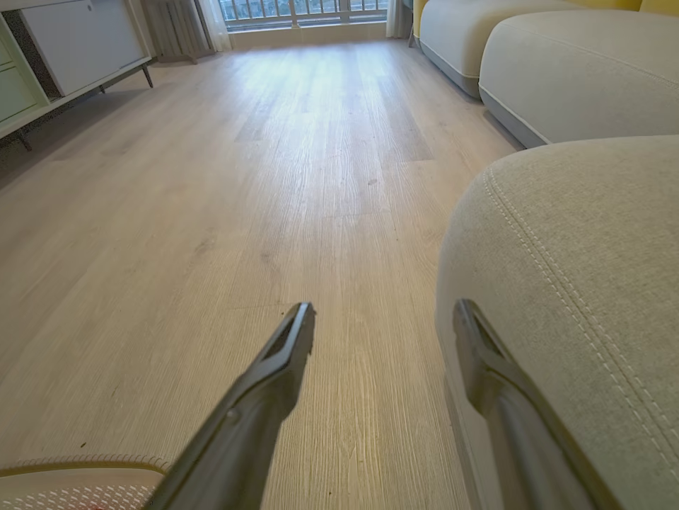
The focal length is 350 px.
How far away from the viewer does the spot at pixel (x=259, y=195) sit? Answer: roughly 108.0 cm
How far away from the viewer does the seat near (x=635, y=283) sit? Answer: roughly 17.3 cm
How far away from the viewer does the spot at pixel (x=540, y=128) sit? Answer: roughly 91.3 cm
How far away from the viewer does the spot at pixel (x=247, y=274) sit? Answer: roughly 79.6 cm
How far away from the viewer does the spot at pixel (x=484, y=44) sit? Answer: roughly 138.0 cm
